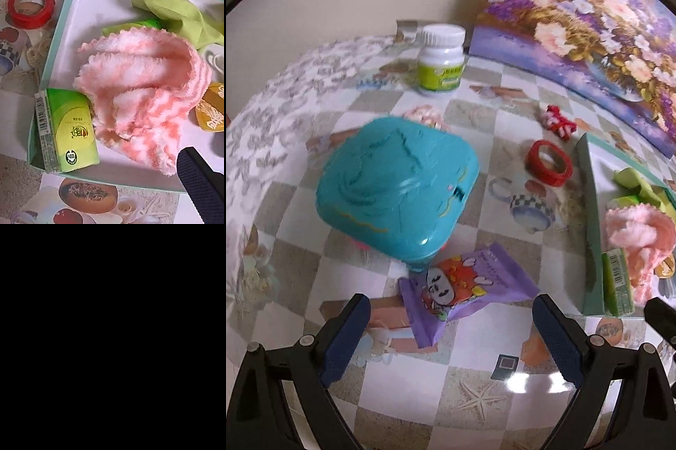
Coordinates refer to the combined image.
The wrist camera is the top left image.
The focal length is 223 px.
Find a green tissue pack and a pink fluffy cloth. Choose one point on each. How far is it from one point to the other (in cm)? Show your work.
Green tissue pack: pixel (69, 127), depth ≈ 16.3 cm
Pink fluffy cloth: pixel (138, 87), depth ≈ 18.1 cm
Difference in the image plane ≈ 6.3 cm
Depth difference = 18.1 − 16.3 = 1.8 cm
Straight-line distance = √(difference in the image plane² + depth difference²) = √(6.3² + 1.8²) = 6.6 cm
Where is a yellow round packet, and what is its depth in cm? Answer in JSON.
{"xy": [219, 106], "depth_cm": 18.5}
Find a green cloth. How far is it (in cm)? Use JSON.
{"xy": [174, 11], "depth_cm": 18.5}
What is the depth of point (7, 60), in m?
0.23
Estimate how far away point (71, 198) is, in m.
0.18
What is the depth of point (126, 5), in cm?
24.8
